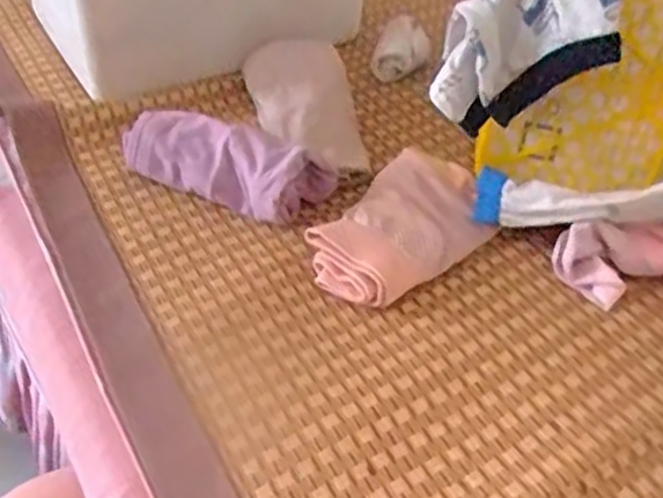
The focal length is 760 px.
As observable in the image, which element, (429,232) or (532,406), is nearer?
(532,406)

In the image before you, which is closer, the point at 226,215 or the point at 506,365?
the point at 506,365

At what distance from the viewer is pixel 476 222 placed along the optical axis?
628mm

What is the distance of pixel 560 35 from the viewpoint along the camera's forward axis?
0.54 m

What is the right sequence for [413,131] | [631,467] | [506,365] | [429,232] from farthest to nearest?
1. [413,131]
2. [429,232]
3. [506,365]
4. [631,467]

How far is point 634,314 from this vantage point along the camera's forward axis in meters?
0.58

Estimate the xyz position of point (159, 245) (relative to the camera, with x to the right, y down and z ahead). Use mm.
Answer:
(-142, -3, 617)

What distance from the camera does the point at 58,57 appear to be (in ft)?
2.69

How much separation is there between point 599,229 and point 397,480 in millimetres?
251

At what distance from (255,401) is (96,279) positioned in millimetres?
193

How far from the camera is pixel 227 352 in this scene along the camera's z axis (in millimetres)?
534

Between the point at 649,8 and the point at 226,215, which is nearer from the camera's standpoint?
the point at 649,8

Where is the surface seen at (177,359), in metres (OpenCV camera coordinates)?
(-0.110, 0.080, 0.537)

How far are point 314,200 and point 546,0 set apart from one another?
0.779 ft

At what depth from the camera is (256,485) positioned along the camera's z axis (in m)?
0.46

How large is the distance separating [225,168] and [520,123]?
0.24 metres

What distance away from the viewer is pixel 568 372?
1.741 ft

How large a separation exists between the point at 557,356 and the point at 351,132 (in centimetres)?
29.8

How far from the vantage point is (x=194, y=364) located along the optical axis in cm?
53.1

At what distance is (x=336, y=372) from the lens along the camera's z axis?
0.52 metres

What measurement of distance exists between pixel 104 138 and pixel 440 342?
393mm

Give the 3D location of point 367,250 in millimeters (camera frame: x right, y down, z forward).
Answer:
(27, 1, 579)

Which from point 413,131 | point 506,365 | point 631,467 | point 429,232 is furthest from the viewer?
point 413,131
